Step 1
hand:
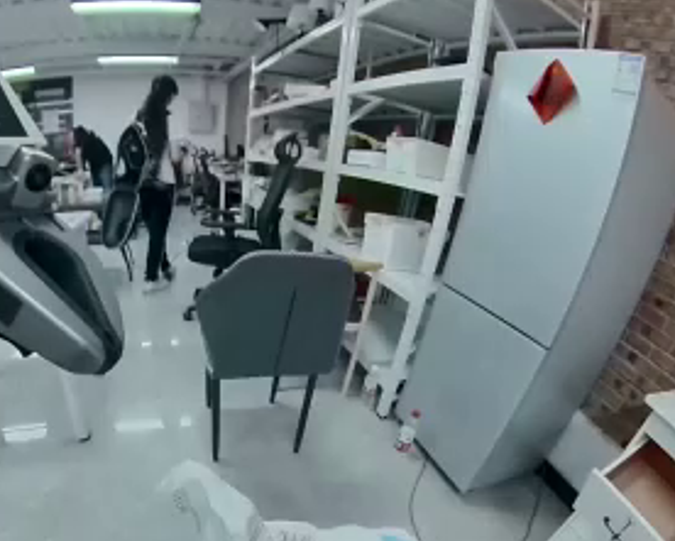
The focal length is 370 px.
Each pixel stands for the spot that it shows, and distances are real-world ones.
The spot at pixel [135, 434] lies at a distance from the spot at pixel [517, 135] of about 2.13 m.
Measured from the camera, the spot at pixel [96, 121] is 6.06 m away.
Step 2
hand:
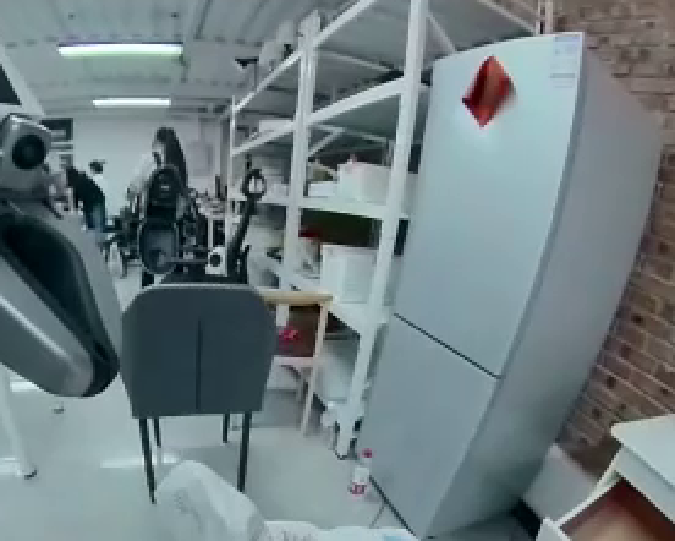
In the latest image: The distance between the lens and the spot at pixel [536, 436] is 1.46 m.
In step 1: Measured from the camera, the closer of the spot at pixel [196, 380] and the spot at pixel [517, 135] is the spot at pixel [517, 135].
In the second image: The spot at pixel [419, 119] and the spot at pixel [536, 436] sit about 1.49 m from each other.
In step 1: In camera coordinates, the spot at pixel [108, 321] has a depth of 0.19 m.
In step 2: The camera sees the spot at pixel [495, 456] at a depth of 1.35 m.
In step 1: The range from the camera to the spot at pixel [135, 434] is 1.50 m.
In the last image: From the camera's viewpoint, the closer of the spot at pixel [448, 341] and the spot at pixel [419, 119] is the spot at pixel [448, 341].
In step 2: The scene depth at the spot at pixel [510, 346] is 1.17 m.
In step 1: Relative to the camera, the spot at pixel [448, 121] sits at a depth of 2.90 m.
